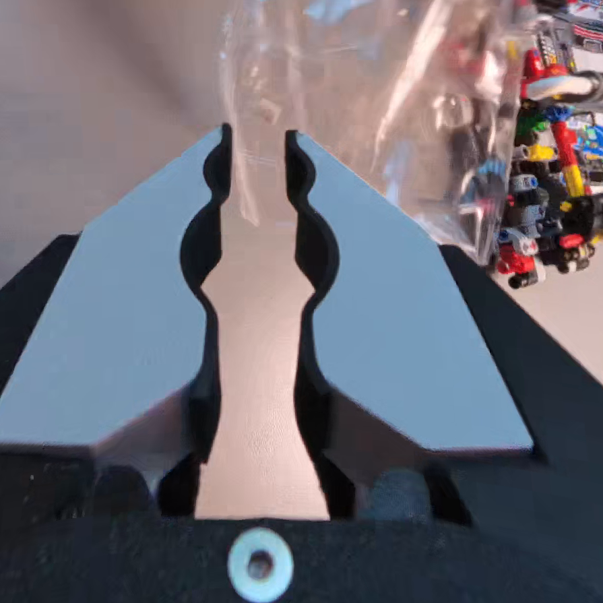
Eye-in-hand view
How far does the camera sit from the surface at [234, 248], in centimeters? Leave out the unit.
20.1
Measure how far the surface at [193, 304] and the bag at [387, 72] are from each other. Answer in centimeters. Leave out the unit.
10.9
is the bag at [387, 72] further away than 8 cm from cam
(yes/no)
Yes.
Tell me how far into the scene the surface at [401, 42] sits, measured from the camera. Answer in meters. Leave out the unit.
0.152
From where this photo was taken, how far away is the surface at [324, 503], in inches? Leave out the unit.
8.6
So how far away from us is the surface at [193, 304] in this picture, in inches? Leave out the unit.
3.3
